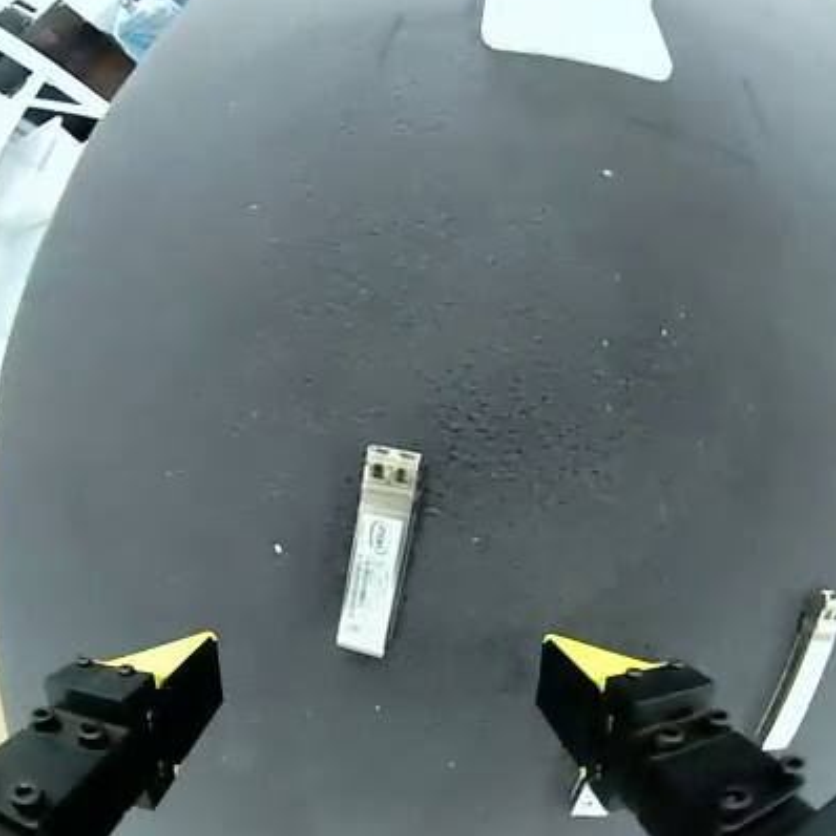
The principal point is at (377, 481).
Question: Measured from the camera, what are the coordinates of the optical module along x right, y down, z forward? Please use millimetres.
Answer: (0, 11, 116)

